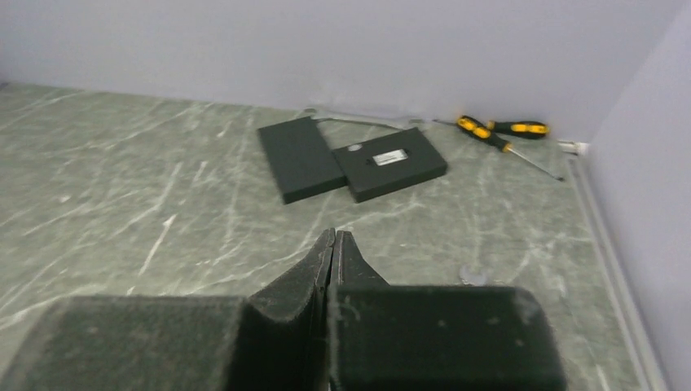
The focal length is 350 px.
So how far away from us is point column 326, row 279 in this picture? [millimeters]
92 mm
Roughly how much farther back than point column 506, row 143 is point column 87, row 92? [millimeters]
112 mm
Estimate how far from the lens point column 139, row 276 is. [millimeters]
452 mm
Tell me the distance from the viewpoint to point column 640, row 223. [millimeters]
485 mm
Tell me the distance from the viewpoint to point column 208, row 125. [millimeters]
648 mm
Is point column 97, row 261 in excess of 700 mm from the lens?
No
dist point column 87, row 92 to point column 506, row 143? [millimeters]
817 mm
